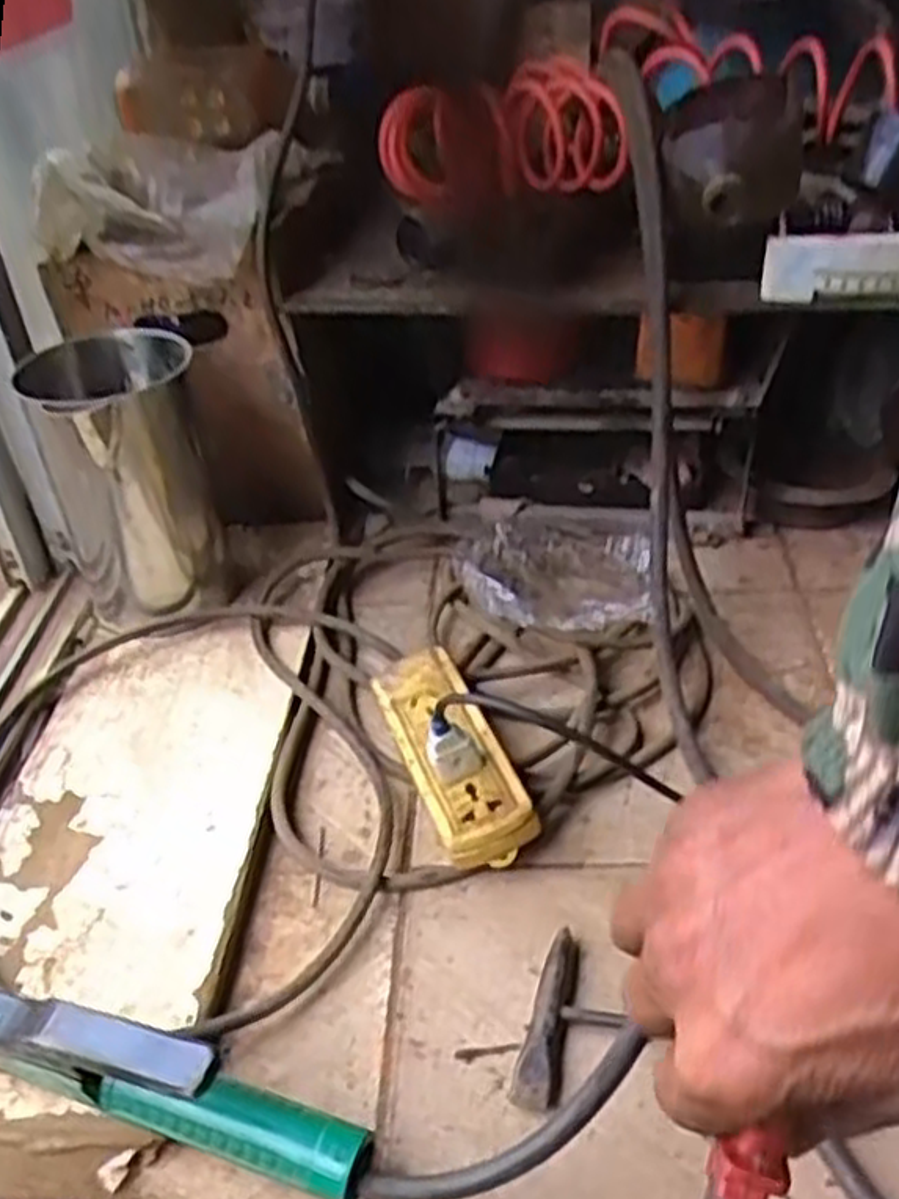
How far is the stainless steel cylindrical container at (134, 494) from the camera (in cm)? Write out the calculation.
Edges: (93, 335), (164, 613)
Real size ≈ 23.5 cm
Size in pixels = √((164 − 93)² + (613 − 335)²) = 287 px
Focal length ≈ 1060 px
Depth = focal length × real size ÷ size in pixels = 1060 × 23.5 ÷ 287 = 86.8 cm
